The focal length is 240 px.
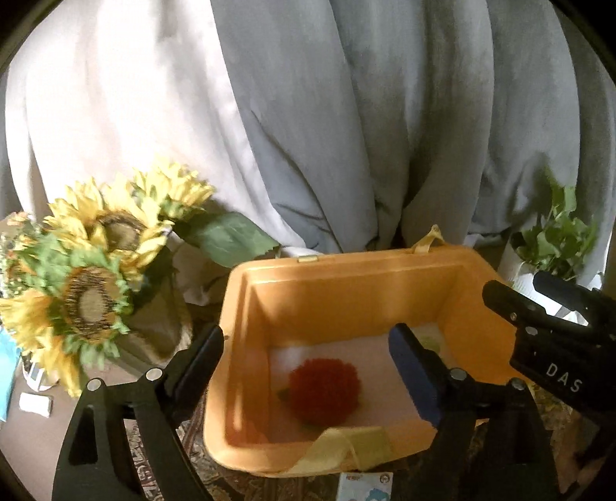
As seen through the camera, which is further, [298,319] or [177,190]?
[298,319]

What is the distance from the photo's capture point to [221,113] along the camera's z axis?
27.0 centimetres

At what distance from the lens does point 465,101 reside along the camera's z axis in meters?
0.18

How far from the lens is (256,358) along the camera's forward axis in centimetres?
21.0

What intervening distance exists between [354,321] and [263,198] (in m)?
0.23

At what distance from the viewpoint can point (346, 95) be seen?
204 millimetres

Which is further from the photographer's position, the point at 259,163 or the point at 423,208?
the point at 259,163

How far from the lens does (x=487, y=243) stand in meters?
0.39

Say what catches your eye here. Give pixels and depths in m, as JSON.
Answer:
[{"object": "fuzzy red plush", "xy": [325, 390], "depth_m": 0.203}, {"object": "orange bin", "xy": [347, 278], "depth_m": 0.249}]

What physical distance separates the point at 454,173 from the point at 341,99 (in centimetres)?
15.8

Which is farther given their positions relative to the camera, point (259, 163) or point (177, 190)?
point (259, 163)

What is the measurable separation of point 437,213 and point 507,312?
21.5 centimetres

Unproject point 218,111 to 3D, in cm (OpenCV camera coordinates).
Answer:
(-11.9, -18.9, 26.5)

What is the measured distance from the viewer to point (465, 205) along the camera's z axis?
0.27 metres

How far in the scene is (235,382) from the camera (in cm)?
14.2

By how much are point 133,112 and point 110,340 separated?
273 mm

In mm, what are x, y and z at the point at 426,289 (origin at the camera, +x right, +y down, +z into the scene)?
(151, 48, 272)

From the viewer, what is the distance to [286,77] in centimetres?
20.0
